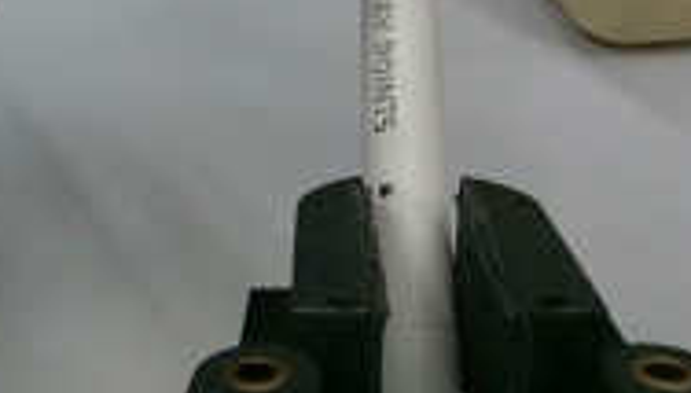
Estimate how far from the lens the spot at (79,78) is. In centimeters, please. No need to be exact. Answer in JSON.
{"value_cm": 32}
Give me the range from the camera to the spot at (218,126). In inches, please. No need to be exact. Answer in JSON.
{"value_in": 11}
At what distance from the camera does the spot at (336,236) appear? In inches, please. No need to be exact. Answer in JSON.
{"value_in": 3}
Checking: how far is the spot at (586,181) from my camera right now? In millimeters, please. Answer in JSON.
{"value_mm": 265}
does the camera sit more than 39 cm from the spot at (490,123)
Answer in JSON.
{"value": false}
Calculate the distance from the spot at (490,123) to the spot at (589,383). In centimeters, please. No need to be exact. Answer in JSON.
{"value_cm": 23}
